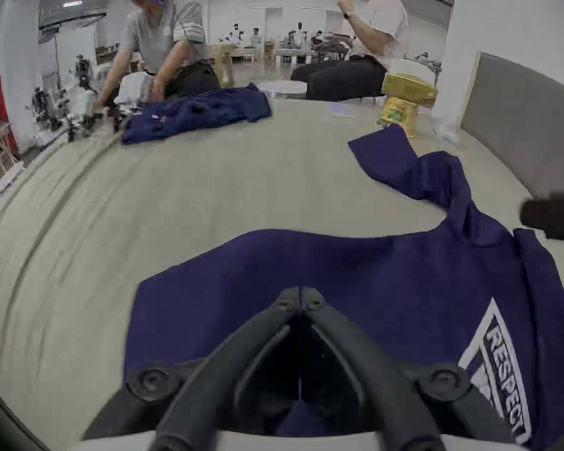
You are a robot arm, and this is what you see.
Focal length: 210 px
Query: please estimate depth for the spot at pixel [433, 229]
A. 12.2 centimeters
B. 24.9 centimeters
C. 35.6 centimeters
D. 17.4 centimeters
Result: B
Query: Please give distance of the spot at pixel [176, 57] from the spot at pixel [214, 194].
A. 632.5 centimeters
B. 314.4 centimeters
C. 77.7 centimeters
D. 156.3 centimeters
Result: C
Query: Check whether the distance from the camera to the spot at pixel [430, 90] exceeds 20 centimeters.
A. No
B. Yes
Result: B
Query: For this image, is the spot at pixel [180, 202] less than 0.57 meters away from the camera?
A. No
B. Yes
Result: B
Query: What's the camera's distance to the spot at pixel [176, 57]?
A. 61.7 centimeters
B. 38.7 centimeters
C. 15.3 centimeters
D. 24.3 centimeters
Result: A
